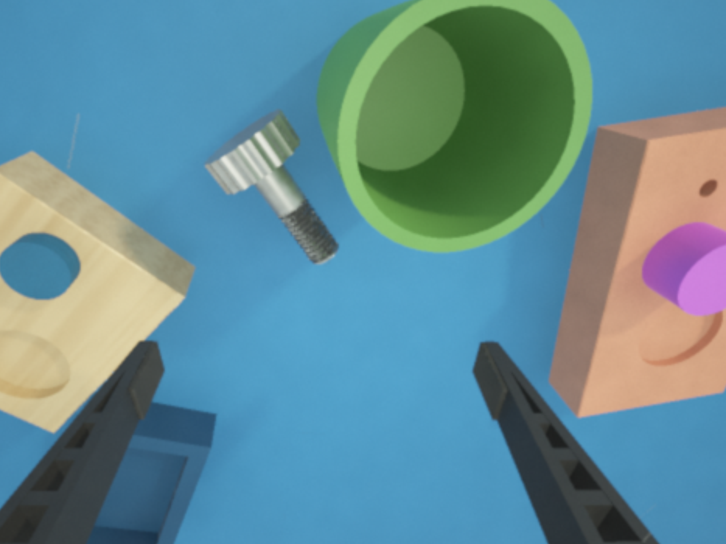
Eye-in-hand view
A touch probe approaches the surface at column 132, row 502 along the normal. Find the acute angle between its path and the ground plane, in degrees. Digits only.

90

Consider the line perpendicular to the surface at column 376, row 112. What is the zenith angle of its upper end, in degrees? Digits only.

0

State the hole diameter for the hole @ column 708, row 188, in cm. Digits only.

0.6

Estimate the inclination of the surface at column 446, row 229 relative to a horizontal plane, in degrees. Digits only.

90

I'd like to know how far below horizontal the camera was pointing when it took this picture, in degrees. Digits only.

59

